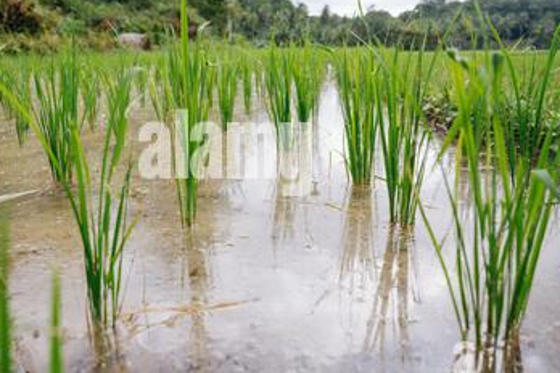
If I'm looking through this camera, how far away is the grass clump at 359,111? -> 1253 mm
If I'm looking through this camera, how far away is the point at 156,320? -> 781 mm
If I'm looking through this camera, how far away is the point at 29,314? -> 791 mm
If I'm looking through this camera, how far away is the point at 20,351? -> 723 mm
If I'm looking through this camera, how far away is the point at 396,352? -> 711 mm
Could you work out the distance between the point at 396,352 and the grass clump at 359,111? -> 650 mm
